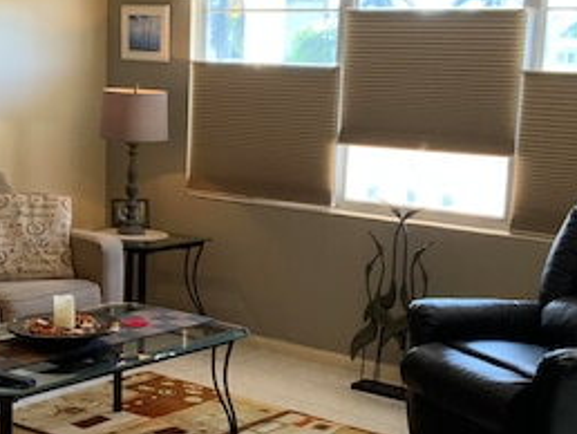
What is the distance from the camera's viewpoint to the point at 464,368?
165 inches

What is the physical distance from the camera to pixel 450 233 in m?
5.40

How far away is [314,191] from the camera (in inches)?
230

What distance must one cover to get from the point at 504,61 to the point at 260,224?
1.54 metres

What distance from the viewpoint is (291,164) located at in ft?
19.3

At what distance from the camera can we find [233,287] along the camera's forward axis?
6.15 metres

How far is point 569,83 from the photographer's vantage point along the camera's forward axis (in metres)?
5.01

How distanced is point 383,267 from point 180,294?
4.29 ft

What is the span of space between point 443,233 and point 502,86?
0.72 meters

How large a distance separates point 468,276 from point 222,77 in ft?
5.55

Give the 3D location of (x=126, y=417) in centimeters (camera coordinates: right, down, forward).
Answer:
(-67, 83, 479)

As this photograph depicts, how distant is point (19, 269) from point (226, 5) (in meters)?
1.82

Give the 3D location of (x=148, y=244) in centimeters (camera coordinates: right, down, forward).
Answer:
(-69, 14, 576)

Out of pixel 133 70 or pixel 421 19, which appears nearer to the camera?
pixel 421 19

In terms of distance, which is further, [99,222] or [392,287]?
[99,222]

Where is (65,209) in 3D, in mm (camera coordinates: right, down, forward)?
(-1061, -38, 5510)

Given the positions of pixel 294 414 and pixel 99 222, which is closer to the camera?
pixel 294 414

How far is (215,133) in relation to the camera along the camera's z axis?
6.15 meters

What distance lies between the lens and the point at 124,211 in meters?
6.09

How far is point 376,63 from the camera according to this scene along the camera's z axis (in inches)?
219

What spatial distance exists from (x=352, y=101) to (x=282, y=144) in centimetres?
45
